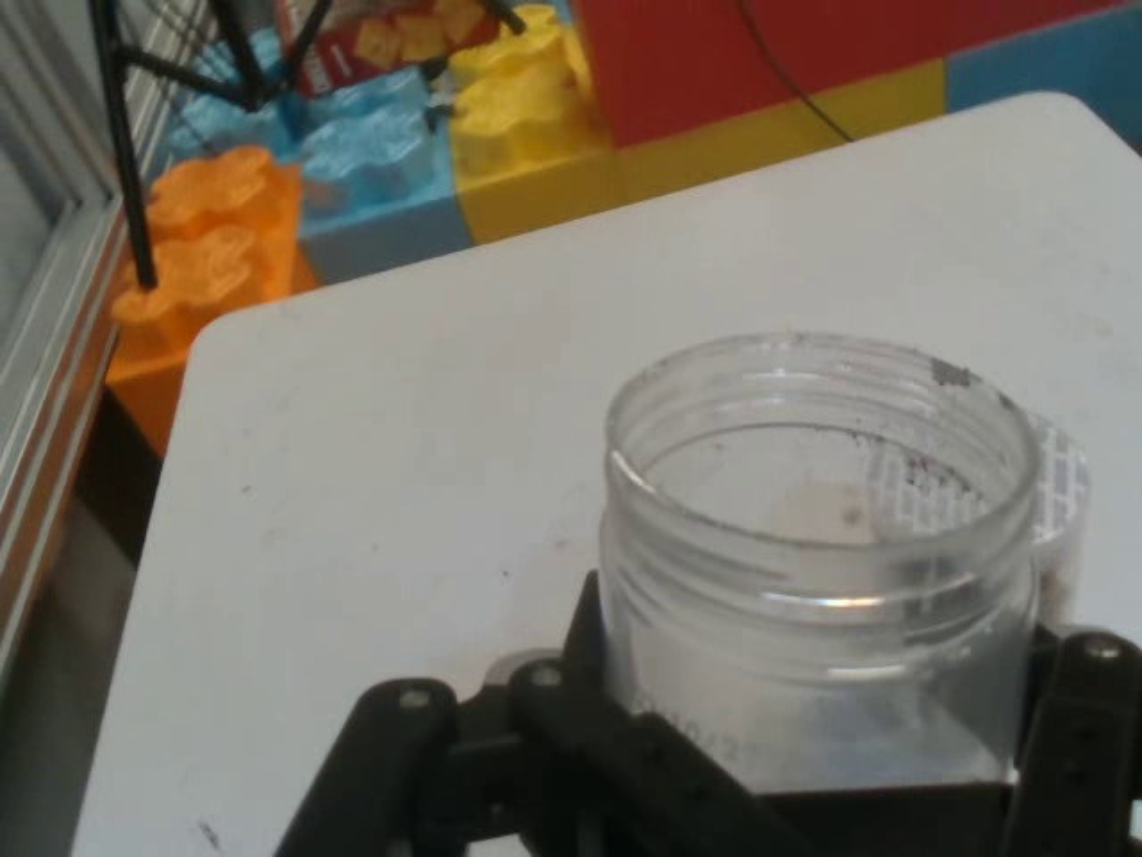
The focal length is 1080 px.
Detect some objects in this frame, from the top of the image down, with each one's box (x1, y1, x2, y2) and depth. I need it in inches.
red snack box: [275, 0, 498, 96]; 40.1 in
red toy block: [575, 0, 1115, 146]; 34.6 in
black tripod: [89, 0, 525, 289]; 38.6 in
blue toy block: [948, 5, 1142, 146]; 37.0 in
yellow toy block: [450, 5, 623, 243]; 36.7 in
yellow toy block: [617, 59, 946, 202]; 36.9 in
blue toy block: [300, 104, 473, 284]; 36.9 in
orange toy block: [107, 146, 316, 453]; 35.2 in

